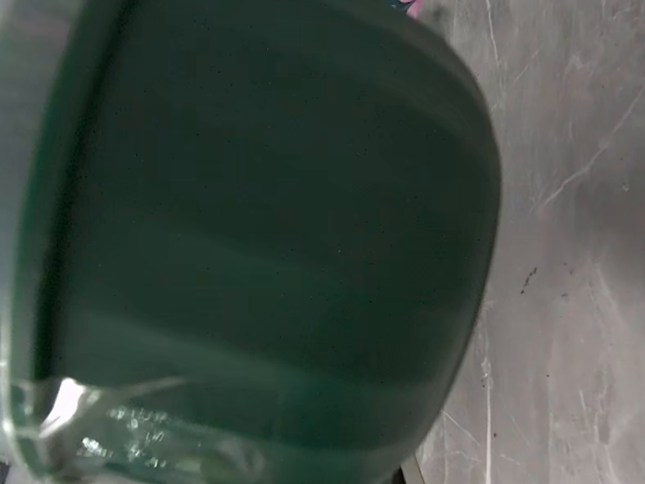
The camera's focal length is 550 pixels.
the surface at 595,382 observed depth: 9.2 inches
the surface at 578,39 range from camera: 12.0 inches
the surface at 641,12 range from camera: 10.3 inches
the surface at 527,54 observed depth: 13.7 inches
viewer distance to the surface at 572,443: 9.3 inches
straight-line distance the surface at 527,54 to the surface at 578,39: 1.8 inches
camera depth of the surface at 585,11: 11.9 inches
